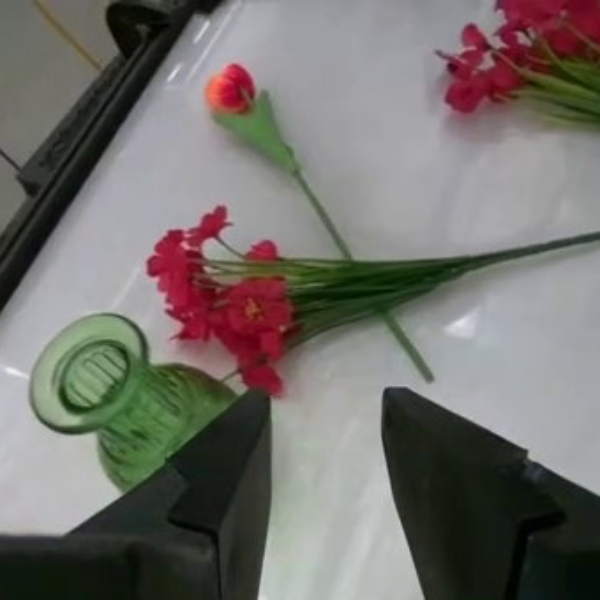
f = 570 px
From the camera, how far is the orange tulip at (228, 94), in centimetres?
45.7 cm.
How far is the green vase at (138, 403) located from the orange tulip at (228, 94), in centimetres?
I get 31.8 cm.
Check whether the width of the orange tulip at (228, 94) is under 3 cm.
No.
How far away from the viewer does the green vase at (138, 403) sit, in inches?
Roughly 8.7 in.
